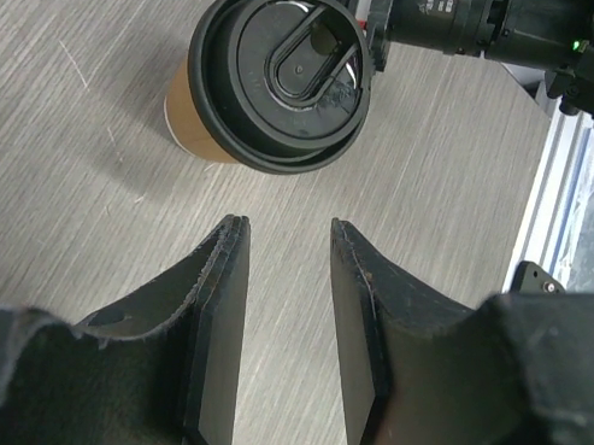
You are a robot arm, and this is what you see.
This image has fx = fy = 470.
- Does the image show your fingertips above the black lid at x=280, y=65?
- No.
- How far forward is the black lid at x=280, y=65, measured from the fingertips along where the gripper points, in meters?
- 0.08 meters more.
